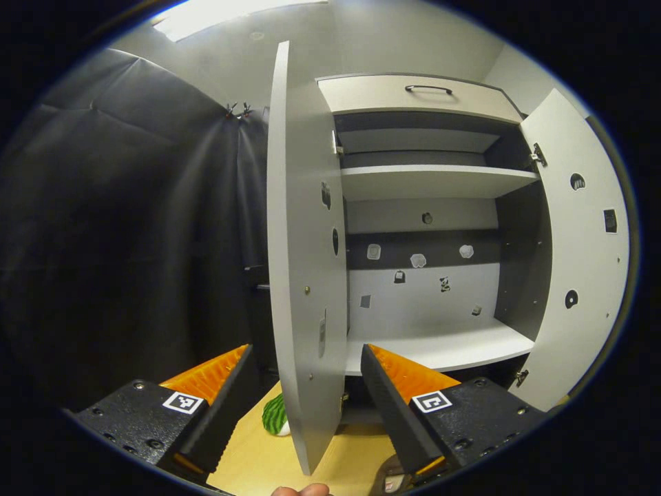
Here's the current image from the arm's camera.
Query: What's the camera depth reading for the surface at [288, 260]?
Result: about 133 mm
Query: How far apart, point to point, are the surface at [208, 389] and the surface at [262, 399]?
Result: about 736 mm
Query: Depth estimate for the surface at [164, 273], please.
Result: about 436 mm
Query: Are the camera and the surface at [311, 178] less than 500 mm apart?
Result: yes
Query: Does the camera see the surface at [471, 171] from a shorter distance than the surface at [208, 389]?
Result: no
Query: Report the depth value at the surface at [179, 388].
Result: about 67 mm
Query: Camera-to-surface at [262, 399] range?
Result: about 568 mm
